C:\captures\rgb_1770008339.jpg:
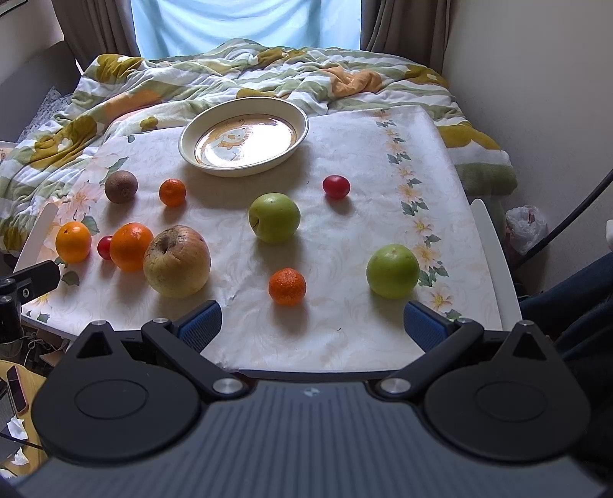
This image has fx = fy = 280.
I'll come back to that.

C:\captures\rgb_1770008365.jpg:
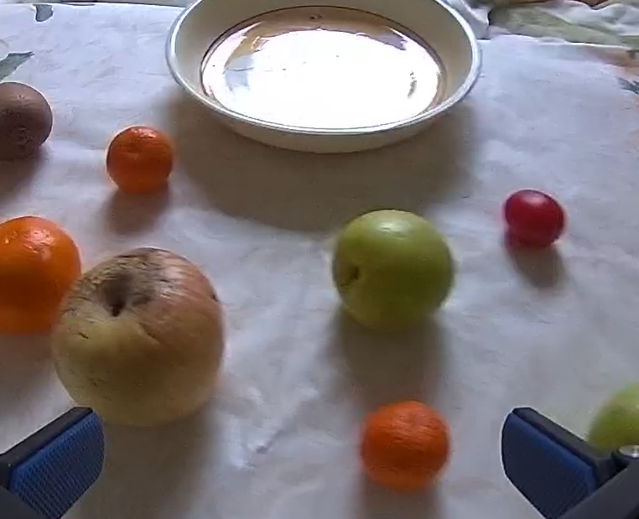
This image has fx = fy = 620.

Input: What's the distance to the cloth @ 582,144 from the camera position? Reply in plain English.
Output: Approximately 374mm.
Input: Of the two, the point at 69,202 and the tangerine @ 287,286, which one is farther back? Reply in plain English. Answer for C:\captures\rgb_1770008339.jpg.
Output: The point at 69,202.
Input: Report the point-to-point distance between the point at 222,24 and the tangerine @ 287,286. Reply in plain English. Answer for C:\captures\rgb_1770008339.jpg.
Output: About 1622mm, straight-line.
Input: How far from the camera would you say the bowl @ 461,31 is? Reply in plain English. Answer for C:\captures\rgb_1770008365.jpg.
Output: About 390mm from the camera.
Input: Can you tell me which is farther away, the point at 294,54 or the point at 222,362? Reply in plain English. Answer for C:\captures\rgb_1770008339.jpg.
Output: I think the point at 294,54.
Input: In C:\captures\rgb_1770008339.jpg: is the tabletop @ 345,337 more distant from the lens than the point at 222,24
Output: Nope.
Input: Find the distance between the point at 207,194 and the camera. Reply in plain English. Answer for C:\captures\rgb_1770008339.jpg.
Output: The depth is 363mm.
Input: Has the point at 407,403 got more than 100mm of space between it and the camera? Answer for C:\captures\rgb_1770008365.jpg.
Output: Yep.
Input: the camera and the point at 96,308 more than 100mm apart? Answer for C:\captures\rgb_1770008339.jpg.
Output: Yep.
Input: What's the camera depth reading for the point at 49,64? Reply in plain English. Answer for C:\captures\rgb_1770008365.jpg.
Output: That's 413mm.
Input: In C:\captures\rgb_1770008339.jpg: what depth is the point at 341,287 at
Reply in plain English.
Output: The point at 341,287 sits about 286mm away.
